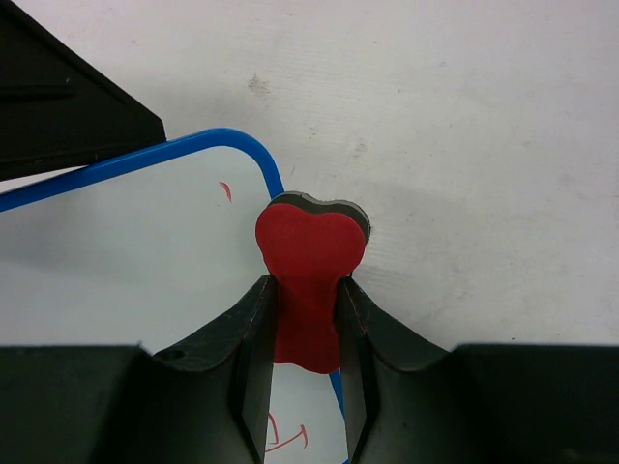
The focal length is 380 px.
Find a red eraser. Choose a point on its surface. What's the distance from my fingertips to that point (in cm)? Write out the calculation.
Where the fingertips would meet: pixel (300, 278), depth ≈ 14.9 cm
Red eraser: pixel (311, 242), depth ≈ 13.2 cm
Ahead = object depth - fingertip depth = 13.2 - 14.9 = -1.7 cm
Right of the fingertips ≈ 0.4 cm
Down from the fingertips ≈ -1.5 cm
Distance = sqrt(ahead^2 + right^2 + down^2) = sqrt((-1.7)^2 + 0.4^2 + (-1.5)^2) = 2.3 cm
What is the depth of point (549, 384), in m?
0.032
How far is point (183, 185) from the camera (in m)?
0.131
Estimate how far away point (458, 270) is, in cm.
25.9
